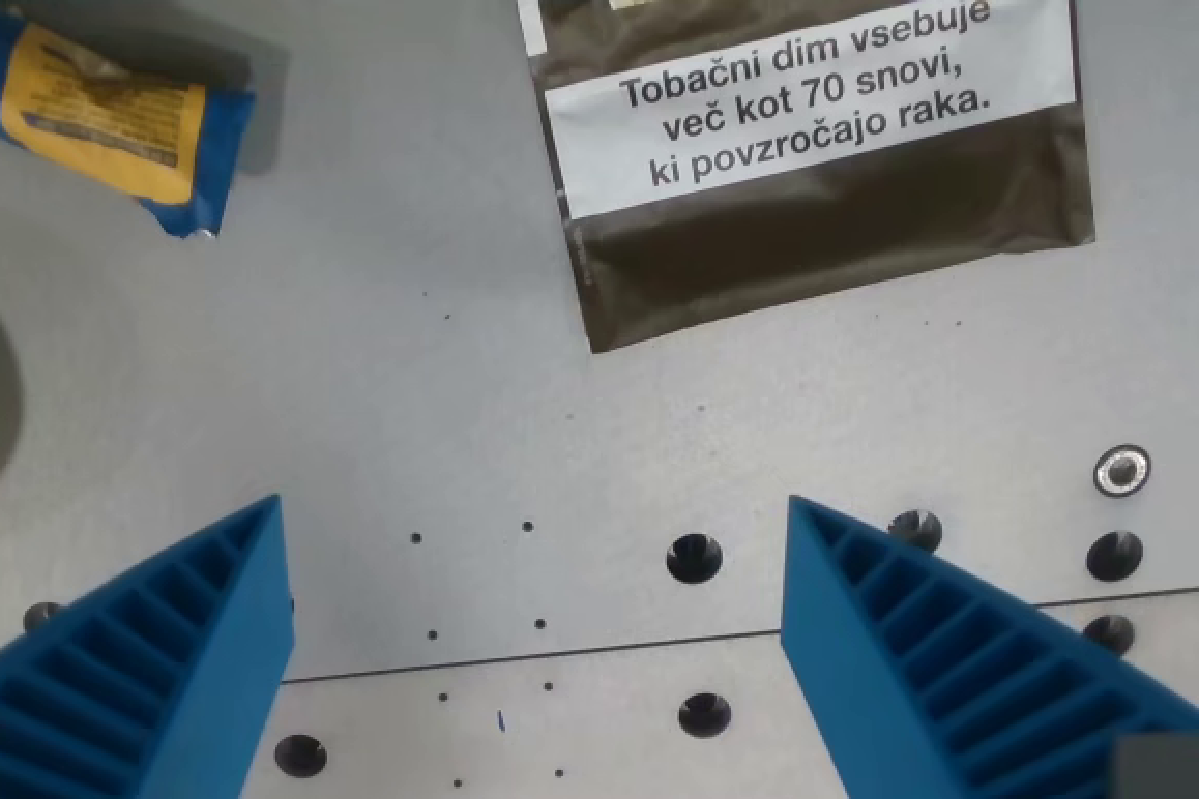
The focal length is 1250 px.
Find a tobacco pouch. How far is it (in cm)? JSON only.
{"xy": [816, 166], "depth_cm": 34.5}
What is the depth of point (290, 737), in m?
0.428
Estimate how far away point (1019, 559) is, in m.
0.402
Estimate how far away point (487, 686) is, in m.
0.419
